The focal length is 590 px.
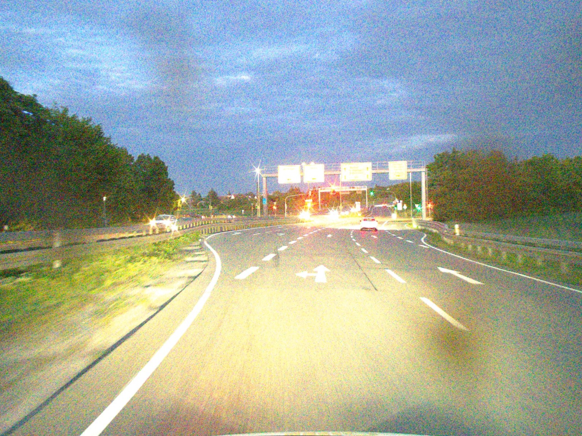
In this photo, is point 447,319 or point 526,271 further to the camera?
point 526,271

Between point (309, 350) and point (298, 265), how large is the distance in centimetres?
1160

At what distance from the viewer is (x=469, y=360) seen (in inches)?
246

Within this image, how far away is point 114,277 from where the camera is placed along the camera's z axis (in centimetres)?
1412

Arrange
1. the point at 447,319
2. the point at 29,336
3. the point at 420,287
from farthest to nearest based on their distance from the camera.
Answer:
the point at 420,287, the point at 447,319, the point at 29,336

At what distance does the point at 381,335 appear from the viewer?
747cm

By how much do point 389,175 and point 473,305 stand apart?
68.6 m

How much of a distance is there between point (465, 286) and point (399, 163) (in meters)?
66.2

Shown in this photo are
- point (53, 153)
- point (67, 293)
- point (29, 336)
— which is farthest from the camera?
point (53, 153)

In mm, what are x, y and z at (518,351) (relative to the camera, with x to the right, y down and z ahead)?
(2607, 1454, 6688)

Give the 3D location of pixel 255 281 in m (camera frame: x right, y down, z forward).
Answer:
(-0.82, 1.41, 13.66)

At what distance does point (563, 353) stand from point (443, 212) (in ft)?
239

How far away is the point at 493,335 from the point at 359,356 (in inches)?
87.9

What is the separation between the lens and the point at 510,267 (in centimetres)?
1898

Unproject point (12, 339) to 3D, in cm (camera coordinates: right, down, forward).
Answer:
(-334, 139, 710)

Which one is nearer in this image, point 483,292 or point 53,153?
point 483,292

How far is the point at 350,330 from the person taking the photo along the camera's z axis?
25.9 feet

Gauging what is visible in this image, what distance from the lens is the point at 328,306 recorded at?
10053 mm

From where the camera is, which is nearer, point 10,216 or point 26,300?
point 26,300

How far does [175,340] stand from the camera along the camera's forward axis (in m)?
7.15

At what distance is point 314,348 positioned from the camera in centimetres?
675

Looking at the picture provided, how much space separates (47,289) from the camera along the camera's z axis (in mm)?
11358

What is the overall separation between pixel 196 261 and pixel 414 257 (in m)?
8.26
